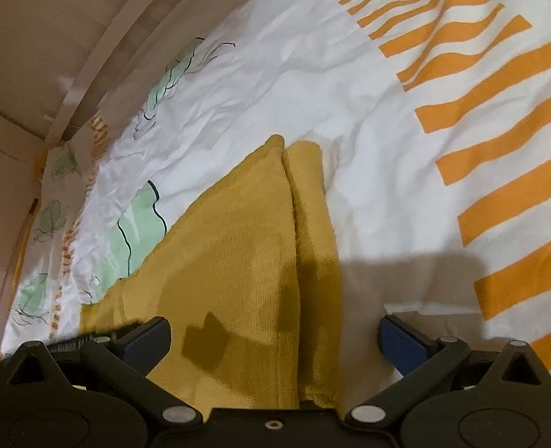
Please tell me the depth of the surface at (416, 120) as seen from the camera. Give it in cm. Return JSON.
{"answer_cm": 14.9}
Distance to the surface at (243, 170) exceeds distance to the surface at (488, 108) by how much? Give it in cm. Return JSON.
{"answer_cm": 9.7}
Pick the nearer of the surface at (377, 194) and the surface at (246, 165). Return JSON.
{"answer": "surface at (377, 194)"}
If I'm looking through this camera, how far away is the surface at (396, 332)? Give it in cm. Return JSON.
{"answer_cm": 10.5}
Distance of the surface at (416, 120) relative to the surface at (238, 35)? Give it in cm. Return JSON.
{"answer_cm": 40.3}
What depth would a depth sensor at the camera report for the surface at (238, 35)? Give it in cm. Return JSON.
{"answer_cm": 44.2}
